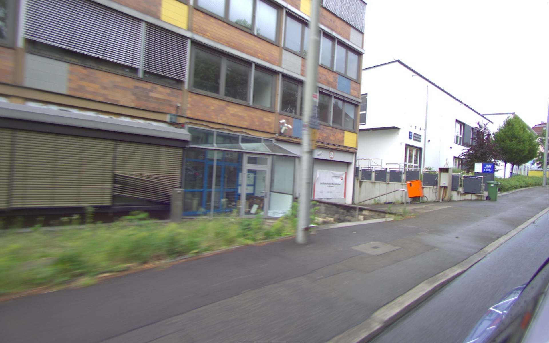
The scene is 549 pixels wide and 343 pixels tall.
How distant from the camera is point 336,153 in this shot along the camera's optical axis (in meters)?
18.1

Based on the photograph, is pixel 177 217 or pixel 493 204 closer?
pixel 177 217

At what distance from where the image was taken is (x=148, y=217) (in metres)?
10.7

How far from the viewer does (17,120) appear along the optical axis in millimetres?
7716

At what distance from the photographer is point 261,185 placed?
593 inches

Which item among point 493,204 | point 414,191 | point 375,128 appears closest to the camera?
point 493,204

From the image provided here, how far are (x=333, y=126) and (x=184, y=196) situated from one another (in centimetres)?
1025

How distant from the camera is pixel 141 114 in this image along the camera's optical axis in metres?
10.4

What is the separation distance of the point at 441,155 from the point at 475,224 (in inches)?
985

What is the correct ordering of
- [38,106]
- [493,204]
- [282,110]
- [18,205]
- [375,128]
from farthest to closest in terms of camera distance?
[375,128], [282,110], [493,204], [38,106], [18,205]

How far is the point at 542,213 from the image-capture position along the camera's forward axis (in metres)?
10.1

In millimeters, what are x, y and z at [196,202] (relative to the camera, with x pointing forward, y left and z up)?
(12464, 3244, -1444)

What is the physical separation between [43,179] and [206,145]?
5.53 meters

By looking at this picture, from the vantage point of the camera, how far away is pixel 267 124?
14205 millimetres

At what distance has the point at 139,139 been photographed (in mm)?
9754

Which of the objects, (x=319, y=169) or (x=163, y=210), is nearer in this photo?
(x=163, y=210)

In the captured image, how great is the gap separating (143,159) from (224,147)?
422 centimetres

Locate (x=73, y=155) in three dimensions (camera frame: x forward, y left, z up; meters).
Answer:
(8.63, 6.00, 0.36)

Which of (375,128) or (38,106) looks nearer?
(38,106)

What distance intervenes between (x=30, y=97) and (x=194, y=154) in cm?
527

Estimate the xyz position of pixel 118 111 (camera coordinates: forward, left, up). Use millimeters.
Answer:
(9878, 5286, 1889)

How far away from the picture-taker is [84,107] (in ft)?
30.3

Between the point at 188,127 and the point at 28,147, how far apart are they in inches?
205
